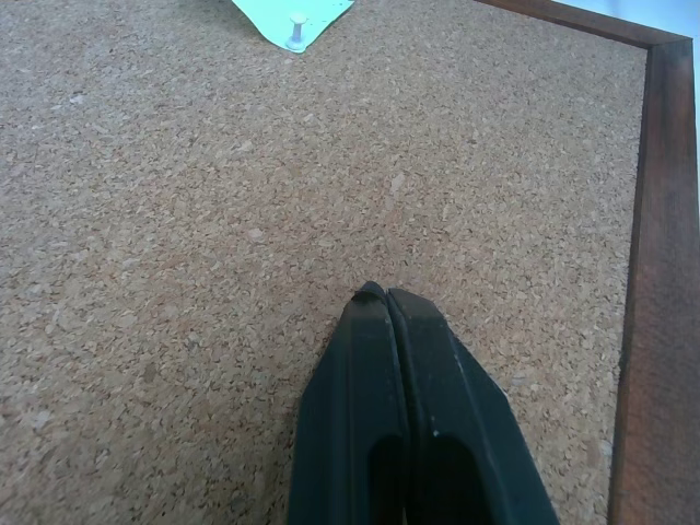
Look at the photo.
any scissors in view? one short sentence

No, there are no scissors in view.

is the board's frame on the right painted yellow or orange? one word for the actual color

Brown

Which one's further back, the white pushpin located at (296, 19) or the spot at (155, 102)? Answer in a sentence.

Of the white pushpin located at (296, 19) and the spot at (155, 102), the more distant from the viewpoint is the white pushpin located at (296, 19).

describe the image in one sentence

A closed dark gripper points at a cork board with a brown wooden frame, and part of a mint-green paper is pinned near the top edge.

